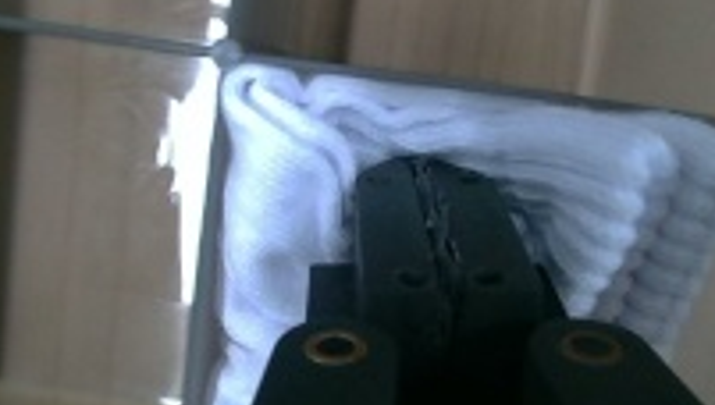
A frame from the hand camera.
depth from camera for the spot at pixel (403, 33)
In metres, please. About 0.133 m
Estimate the distance between the camera and the spot at pixel (1, 37). In metres, please. About 0.135 m
What's the distance from my viewpoint to the spot at pixel (1, 335)? In metres, please. About 0.146 m
